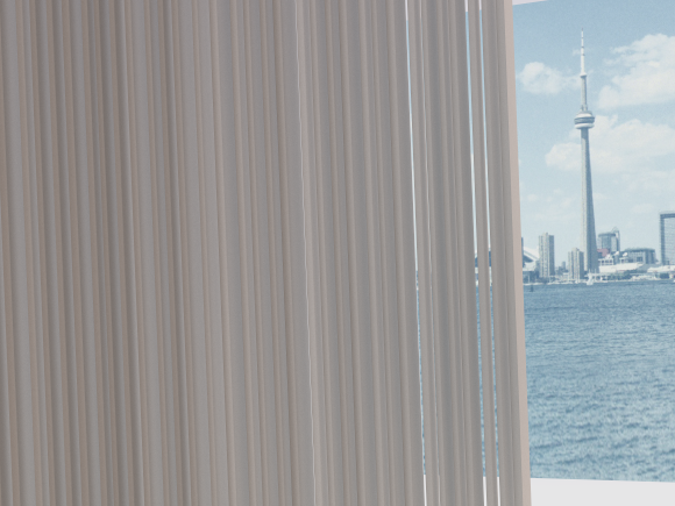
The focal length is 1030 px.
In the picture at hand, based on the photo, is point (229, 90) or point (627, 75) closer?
point (229, 90)

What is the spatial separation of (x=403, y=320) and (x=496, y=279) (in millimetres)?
192

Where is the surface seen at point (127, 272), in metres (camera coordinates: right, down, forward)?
(-0.37, 0.04, 1.88)

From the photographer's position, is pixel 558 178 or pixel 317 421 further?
pixel 558 178

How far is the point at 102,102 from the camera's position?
6.18 feet

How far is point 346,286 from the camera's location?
1.92m

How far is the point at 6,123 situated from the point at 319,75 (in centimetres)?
56

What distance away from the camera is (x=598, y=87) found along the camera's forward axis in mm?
30876

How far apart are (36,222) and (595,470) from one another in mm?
30656

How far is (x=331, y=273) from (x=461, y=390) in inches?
13.1

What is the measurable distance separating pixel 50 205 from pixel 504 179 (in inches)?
32.6

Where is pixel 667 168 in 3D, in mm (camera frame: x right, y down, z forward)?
(9709, -2509, 29943)

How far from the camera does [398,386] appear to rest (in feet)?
6.34

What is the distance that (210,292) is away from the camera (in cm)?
188

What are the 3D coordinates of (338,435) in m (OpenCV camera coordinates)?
(0.00, 0.34, 1.91)

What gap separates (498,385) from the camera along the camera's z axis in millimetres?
1916

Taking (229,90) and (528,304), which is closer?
(229,90)

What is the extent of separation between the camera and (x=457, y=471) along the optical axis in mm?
1902

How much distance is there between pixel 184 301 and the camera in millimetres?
1881

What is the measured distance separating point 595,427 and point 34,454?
99.7 feet

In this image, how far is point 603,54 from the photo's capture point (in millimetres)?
30832
